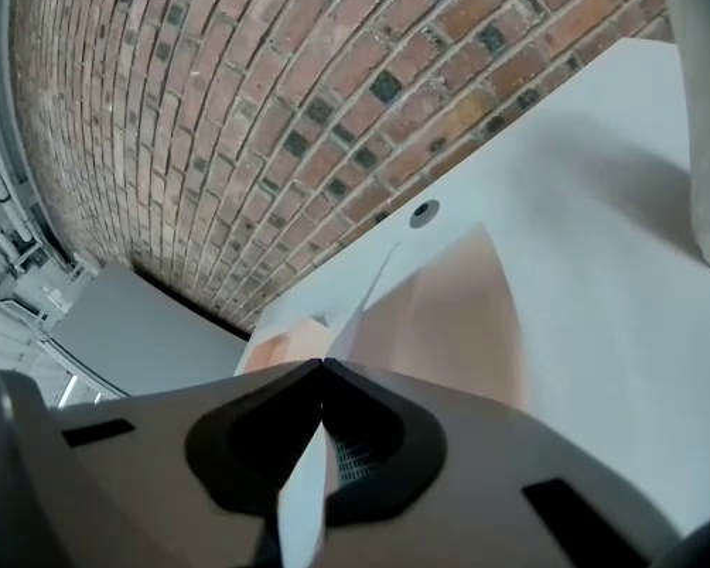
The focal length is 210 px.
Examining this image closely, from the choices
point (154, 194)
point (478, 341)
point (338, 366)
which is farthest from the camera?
point (154, 194)

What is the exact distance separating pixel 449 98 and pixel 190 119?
0.50m

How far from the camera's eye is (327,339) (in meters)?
0.35

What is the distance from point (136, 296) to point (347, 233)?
1.05 meters

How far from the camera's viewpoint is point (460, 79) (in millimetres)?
229

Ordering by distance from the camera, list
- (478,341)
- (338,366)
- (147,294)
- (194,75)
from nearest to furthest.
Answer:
(338,366)
(478,341)
(194,75)
(147,294)

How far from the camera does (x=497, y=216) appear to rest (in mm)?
220

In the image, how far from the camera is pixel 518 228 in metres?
0.19

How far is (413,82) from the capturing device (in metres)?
0.24

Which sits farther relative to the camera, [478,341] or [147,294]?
[147,294]

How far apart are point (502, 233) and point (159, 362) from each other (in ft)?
3.93

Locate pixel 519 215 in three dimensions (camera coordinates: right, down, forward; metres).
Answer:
(0.178, -0.067, 0.196)

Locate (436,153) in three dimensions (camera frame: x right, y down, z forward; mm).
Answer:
(151, -226, 330)

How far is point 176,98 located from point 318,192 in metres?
0.38

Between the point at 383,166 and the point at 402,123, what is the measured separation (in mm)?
83

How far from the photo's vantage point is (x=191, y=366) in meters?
0.80

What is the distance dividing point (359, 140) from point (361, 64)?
12.7 centimetres

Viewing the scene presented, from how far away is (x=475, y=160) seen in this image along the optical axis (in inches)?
11.31

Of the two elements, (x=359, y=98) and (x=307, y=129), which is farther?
(x=307, y=129)

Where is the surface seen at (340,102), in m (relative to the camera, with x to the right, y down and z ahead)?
(-0.016, -0.296, 0.277)

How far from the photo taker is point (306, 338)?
1.316 ft

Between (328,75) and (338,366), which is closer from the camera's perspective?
(338,366)

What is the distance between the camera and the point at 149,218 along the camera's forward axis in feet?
1.71
